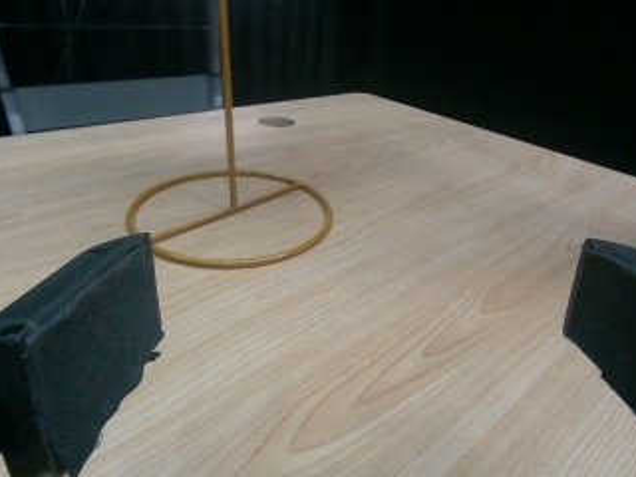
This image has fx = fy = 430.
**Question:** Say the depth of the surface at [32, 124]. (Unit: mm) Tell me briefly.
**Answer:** Roughly 1529 millimeters.

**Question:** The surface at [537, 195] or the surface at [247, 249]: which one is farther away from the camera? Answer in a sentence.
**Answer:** The surface at [537, 195] lies farther out.

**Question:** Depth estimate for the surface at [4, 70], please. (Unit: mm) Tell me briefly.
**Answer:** Close to 1348 millimeters.

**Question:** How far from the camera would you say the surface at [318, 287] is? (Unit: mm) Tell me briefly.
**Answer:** Roughly 270 millimeters.

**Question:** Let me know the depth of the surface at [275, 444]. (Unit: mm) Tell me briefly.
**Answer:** Maybe 177 millimeters.

